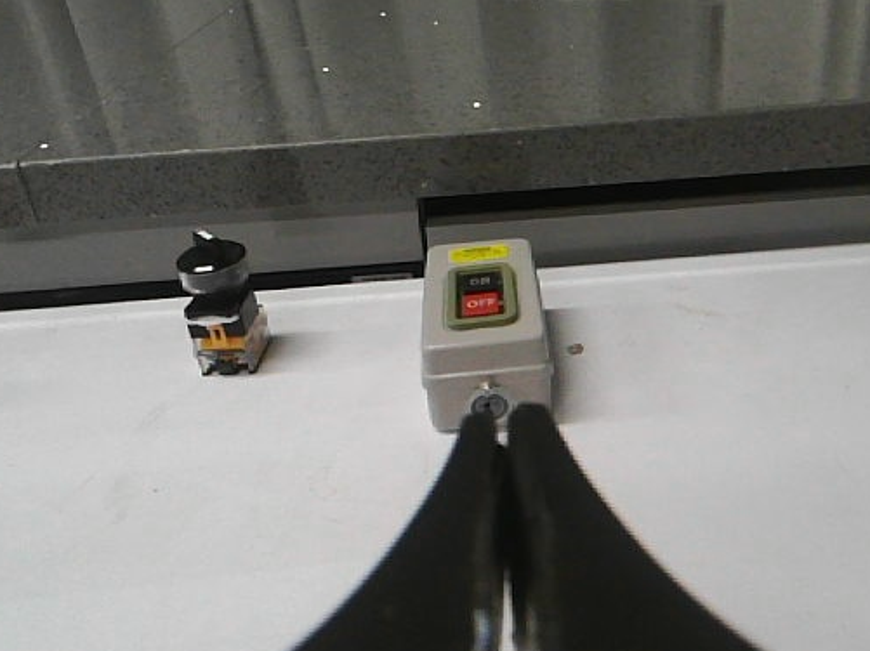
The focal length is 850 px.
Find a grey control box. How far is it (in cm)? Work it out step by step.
Pixel: (485, 346)
Opposite edges: (421, 341), (545, 324)
Apparent size = sqrt((545 - 421)^2 + (341 - 324)^2) = 125 px
Actual size ≈ 5.6 cm
Distance = focal length * actual size / apparent size = 850 * 5.6 / 125 = 38.1 cm
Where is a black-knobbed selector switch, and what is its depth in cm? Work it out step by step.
Pixel: (219, 304)
Opposite edges: (211, 234), (235, 372)
Apparent size = sqrt((235 - 211)^2 + (372 - 234)^2) = 140 px
Actual size ≈ 7.4 cm
Distance = focal length * actual size / apparent size = 850 * 7.4 / 140 = 44.9 cm
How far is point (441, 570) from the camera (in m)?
0.075
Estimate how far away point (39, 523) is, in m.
0.366
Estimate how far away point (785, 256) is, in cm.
52.7
